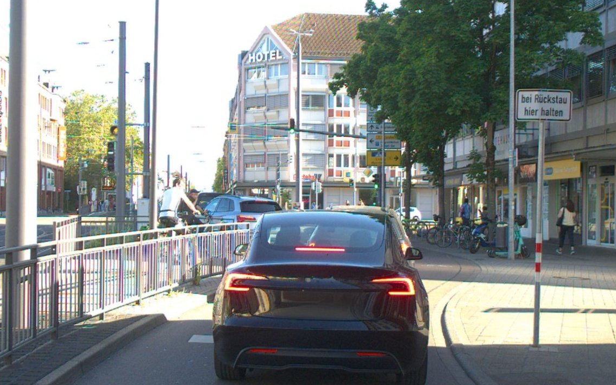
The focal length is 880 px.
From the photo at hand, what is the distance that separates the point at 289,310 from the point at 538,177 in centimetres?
3363

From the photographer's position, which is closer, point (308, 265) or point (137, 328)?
point (308, 265)

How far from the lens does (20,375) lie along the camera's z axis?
22.7ft

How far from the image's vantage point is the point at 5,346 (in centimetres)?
714

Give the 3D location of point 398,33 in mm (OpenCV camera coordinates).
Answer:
(3258, -5462, 31895)

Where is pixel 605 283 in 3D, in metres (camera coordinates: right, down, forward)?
(5.95, 1.74, 17.85)

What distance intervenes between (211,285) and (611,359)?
7.19 meters

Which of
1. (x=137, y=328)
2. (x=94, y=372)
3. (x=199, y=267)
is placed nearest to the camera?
(x=94, y=372)

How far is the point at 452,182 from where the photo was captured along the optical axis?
4619cm

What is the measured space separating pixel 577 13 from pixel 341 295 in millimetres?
23302

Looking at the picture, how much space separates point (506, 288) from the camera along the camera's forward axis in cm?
1604

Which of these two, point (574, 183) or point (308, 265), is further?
point (574, 183)

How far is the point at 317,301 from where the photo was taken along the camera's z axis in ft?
22.5

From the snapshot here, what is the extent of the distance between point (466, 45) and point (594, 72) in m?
5.77

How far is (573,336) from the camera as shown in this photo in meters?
10.3

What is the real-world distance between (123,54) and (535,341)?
1855cm

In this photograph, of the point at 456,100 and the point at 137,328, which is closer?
the point at 137,328

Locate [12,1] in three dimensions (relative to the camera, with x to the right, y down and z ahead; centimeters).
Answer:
(-330, -203, 966)

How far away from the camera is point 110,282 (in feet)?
33.7

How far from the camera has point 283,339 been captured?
6873 millimetres

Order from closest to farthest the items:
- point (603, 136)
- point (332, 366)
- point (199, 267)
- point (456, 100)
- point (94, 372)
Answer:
point (332, 366) < point (94, 372) < point (199, 267) < point (456, 100) < point (603, 136)

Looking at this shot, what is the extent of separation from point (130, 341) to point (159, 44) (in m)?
5.04

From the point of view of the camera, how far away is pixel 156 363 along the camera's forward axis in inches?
323
